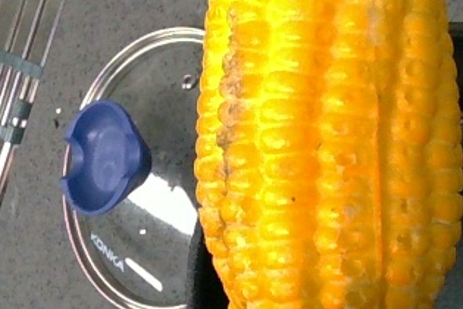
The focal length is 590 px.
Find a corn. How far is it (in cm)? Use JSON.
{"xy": [329, 165], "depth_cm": 8.2}
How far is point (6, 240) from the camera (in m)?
0.436
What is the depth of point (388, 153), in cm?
8.5
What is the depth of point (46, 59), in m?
0.464
